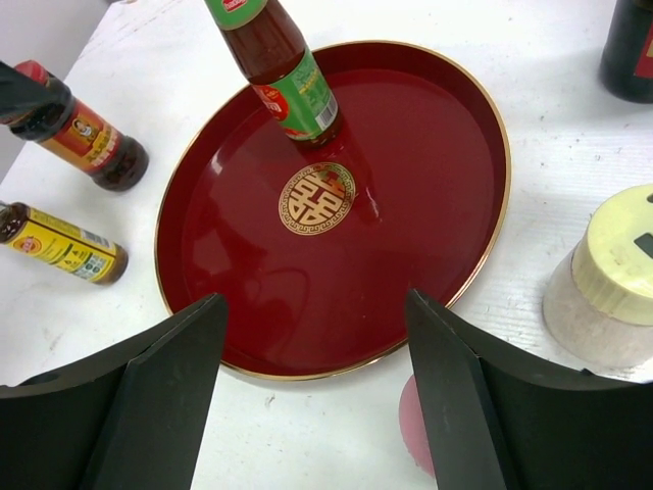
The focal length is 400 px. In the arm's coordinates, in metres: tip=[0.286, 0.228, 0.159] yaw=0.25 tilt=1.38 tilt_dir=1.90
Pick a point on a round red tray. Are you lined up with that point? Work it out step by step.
Round red tray: at (313, 242)
Going straight down, the gripper lands at: (403, 369)
Error right in the image ≈ -0.060 m
Error up in the image ≈ 0.103 m
Image right, in the arm's axes = (cos(yaw), sin(yaw)) = (cos(0.25), sin(0.25)) = (0.969, 0.247)
Image up, in the arm's axes = (-sin(yaw), cos(yaw)) = (-0.247, 0.969)
Move = error right × image right + error up × image up = -0.060 × (0.969, 0.247) + 0.103 × (-0.247, 0.969) = (-0.084, 0.085) m
Goal = tip + move = (0.286, 0.228) + (-0.084, 0.085) = (0.202, 0.313) m
Distance to move = √((-0.084)² + 0.085²) = 0.120 m
Lined up (within 0.02 m)? 0.120 ≥ 0.02, so no
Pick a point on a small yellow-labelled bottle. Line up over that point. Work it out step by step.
Small yellow-labelled bottle: at (48, 239)
Going straight down, the gripper lands at: (403, 369)
Error right in the image ≈ -0.272 m
Error up in the image ≈ 0.115 m
Image right, in the arm's axes = (cos(yaw), sin(yaw)) = (cos(0.25), sin(0.25)) = (0.969, 0.247)
Image up, in the arm's axes = (-sin(yaw), cos(yaw)) = (-0.247, 0.969)
Move = error right × image right + error up × image up = -0.272 × (0.969, 0.247) + 0.115 × (-0.247, 0.969) = (-0.292, 0.044) m
Goal = tip + move = (0.286, 0.228) + (-0.292, 0.044) = (-0.006, 0.272) m
Distance to move = √((-0.292)² + 0.044²) = 0.295 m
Already lined up (within 0.02 m)? 0.295 ≥ 0.02, so no
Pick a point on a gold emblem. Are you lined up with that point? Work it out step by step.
Gold emblem: at (316, 199)
Going straight down, the gripper lands at: (403, 369)
Error right in the image ≈ -0.057 m
Error up in the image ≈ 0.142 m
Image right, in the arm's axes = (cos(yaw), sin(yaw)) = (cos(0.25), sin(0.25)) = (0.969, 0.247)
Image up, in the arm's axes = (-sin(yaw), cos(yaw)) = (-0.247, 0.969)
Move = error right × image right + error up × image up = -0.057 × (0.969, 0.247) + 0.142 × (-0.247, 0.969) = (-0.090, 0.124) m
Goal = tip + move = (0.286, 0.228) + (-0.090, 0.124) = (0.196, 0.352) m
Distance to move = √((-0.090)² + 0.124²) = 0.153 m
Lined up (within 0.02 m)? 0.153 ≥ 0.02, so no
